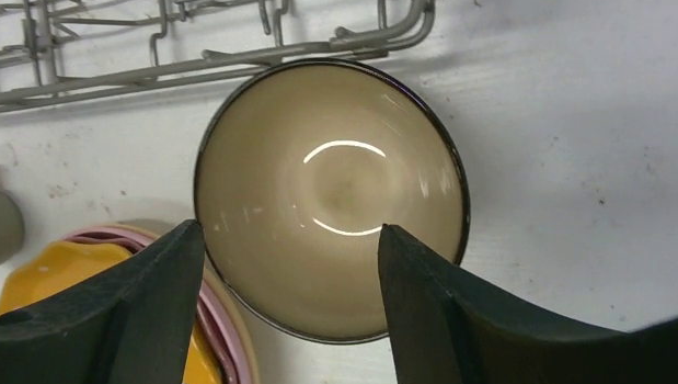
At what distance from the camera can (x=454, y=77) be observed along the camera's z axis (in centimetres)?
24.7

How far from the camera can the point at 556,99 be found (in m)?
0.235

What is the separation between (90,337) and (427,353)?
0.062 m

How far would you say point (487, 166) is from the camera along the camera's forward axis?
25.0 centimetres

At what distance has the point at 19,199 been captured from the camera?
1.173ft

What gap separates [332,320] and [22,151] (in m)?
0.286

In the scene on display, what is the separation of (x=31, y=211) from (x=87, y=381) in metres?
0.359

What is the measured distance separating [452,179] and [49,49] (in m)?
0.290

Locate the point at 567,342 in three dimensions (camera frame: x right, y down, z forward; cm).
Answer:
(2.2, 1.5, 4.9)

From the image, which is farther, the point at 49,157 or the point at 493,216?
the point at 49,157

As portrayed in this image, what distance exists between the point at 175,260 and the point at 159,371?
2.5cm

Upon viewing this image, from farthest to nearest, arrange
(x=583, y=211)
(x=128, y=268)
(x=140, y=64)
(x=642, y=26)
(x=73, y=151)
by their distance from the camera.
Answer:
1. (x=73, y=151)
2. (x=140, y=64)
3. (x=583, y=211)
4. (x=642, y=26)
5. (x=128, y=268)

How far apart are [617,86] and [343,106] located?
127 millimetres

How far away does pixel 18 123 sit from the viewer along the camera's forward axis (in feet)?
1.131

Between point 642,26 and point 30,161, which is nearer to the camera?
point 642,26

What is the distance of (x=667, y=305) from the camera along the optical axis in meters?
0.239

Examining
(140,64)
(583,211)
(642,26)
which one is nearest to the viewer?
(642,26)

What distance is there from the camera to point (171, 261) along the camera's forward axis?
0.351 ft

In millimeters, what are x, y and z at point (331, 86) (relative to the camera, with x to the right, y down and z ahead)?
(-4, -51, 226)

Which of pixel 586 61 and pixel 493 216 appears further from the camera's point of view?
pixel 493 216

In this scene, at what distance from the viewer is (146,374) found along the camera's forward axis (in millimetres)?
91

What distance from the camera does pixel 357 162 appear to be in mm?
270

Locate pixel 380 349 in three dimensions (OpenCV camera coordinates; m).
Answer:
(0.024, 0.092, 0.287)
